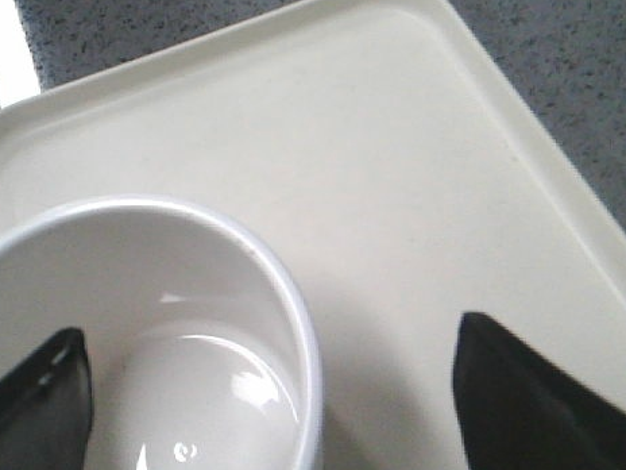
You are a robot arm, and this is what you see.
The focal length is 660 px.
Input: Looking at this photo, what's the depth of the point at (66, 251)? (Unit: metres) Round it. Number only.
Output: 0.17
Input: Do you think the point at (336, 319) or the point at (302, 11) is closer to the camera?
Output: point at (336, 319)
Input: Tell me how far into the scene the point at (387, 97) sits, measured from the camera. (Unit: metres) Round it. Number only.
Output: 0.28
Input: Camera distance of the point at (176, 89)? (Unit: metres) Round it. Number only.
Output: 0.29
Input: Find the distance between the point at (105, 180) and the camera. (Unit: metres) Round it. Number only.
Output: 0.27
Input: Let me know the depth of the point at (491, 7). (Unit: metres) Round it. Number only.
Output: 0.30
